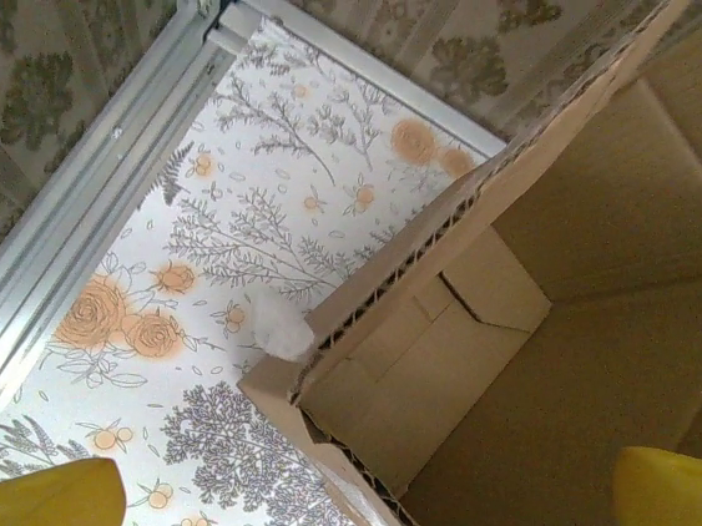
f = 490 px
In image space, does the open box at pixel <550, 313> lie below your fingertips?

no

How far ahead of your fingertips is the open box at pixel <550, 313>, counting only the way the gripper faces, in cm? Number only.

27.4

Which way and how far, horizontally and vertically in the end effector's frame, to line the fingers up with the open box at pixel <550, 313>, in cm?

15.3 to the right, then 10.7 down

